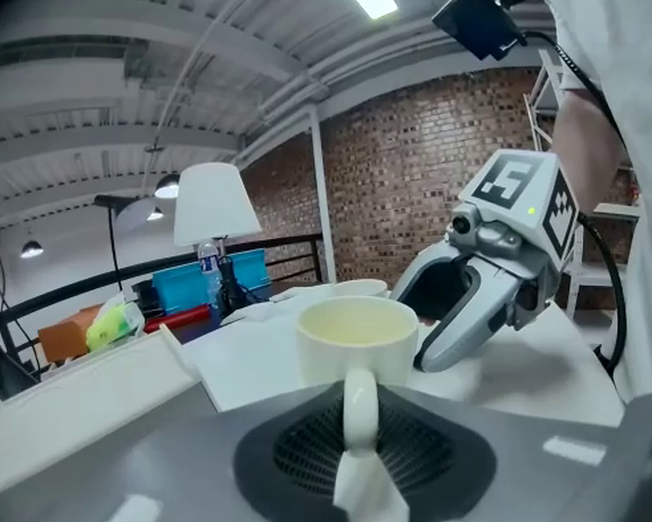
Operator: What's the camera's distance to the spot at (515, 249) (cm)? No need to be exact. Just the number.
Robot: 11
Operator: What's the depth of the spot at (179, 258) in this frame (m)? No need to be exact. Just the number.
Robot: 1.36
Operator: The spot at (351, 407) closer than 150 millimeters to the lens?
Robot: Yep.
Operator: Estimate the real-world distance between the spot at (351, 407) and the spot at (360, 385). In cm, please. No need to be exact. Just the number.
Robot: 1
